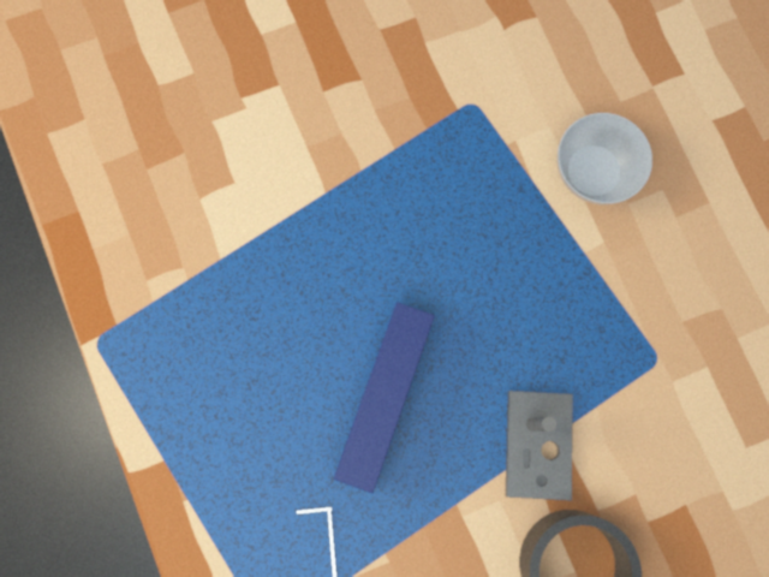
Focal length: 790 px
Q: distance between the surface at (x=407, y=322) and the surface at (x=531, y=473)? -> 172 mm
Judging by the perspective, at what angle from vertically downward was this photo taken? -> 10°
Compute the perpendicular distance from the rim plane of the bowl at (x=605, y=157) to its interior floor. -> 36 mm
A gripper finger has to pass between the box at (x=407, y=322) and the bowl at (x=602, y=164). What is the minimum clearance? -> 169 mm
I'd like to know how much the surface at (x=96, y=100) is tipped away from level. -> 0°
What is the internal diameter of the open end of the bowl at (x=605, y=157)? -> 83 mm
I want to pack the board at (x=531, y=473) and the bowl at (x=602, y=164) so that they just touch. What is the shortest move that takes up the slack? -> 172 mm
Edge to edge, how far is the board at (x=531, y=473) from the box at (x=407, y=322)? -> 86 mm
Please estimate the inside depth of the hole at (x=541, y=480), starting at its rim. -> 6 mm
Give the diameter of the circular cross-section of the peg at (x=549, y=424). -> 12 mm
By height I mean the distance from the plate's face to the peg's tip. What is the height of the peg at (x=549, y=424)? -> 69 mm
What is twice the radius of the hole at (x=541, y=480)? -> 10 mm
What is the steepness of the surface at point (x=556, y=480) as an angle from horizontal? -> 0°
